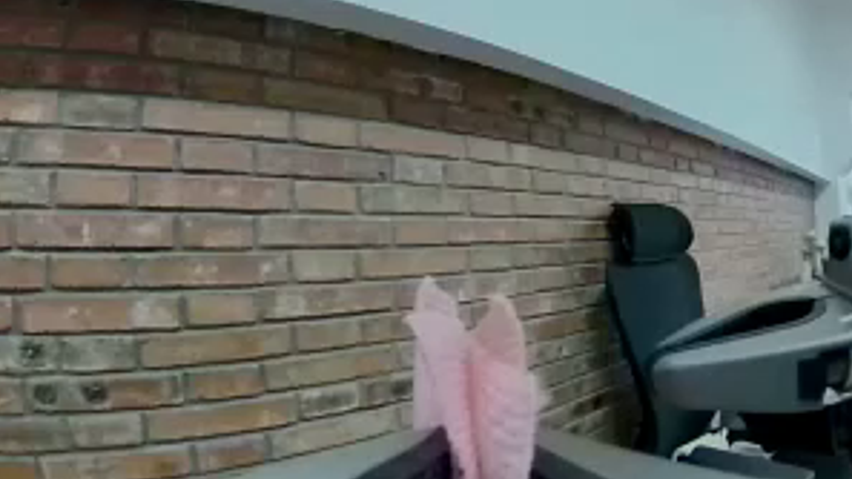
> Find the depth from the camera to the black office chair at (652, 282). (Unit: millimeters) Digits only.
1052
